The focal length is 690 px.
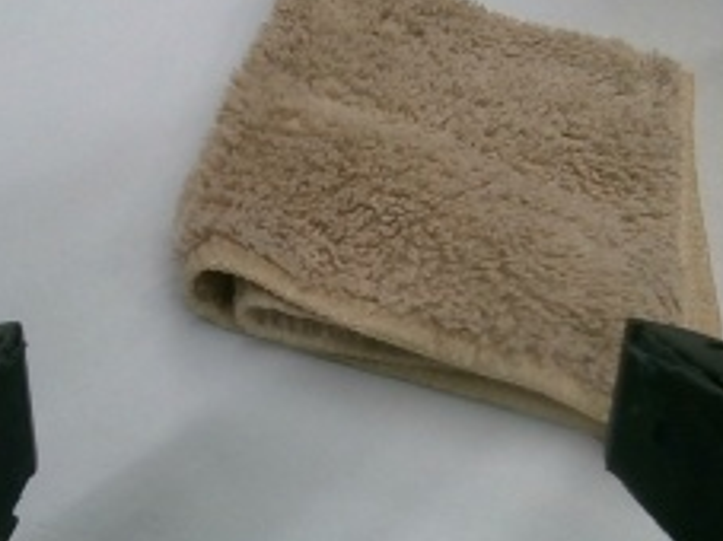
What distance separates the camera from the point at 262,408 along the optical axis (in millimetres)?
149

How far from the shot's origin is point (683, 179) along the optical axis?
0.203 metres

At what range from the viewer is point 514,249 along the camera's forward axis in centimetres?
16.5

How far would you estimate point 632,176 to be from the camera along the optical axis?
0.198 metres

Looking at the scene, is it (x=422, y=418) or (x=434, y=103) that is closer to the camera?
(x=422, y=418)

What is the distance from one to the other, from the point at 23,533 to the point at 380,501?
7.2 centimetres

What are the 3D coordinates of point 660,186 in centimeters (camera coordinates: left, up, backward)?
(-7.7, 2.2, -19.8)

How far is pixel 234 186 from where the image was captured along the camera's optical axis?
0.156 meters

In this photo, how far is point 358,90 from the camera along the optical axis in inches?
7.62

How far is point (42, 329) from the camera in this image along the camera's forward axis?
14.4cm

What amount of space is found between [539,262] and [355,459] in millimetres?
61

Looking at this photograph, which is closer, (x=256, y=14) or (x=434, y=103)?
(x=434, y=103)

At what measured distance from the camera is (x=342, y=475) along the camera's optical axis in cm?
14.5

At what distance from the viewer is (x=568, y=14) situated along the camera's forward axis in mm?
268

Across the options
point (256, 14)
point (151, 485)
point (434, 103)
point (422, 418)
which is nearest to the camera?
point (151, 485)

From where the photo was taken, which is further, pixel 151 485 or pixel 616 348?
pixel 616 348

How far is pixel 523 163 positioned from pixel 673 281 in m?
0.046

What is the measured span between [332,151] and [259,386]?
60mm

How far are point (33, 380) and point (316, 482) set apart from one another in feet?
0.210

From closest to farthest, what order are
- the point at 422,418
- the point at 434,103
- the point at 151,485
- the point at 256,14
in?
1. the point at 151,485
2. the point at 422,418
3. the point at 434,103
4. the point at 256,14

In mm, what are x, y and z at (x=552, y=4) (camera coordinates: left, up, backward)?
(-67, 95, -269)

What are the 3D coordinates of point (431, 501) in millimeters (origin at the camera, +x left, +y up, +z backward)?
(-14, -49, -148)

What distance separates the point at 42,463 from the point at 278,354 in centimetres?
5.6
